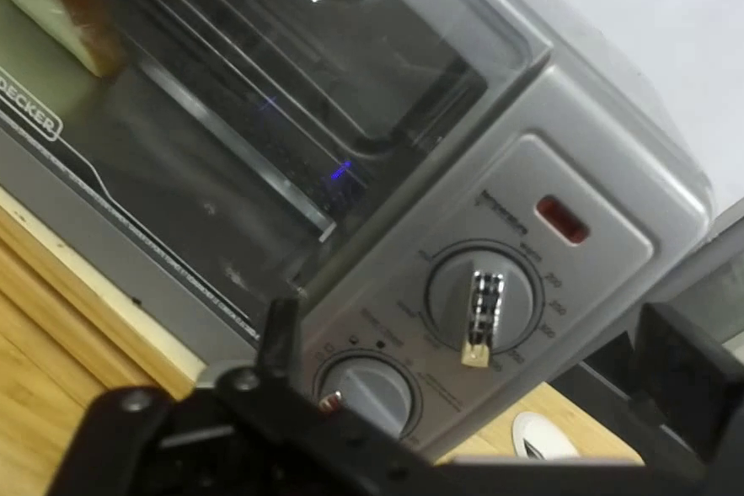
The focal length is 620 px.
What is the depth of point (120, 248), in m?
0.242
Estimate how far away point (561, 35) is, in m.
0.209
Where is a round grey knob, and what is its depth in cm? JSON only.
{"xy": [367, 386], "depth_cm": 23.0}
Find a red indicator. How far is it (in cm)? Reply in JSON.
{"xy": [558, 216], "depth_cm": 20.7}
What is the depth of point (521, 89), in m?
0.201
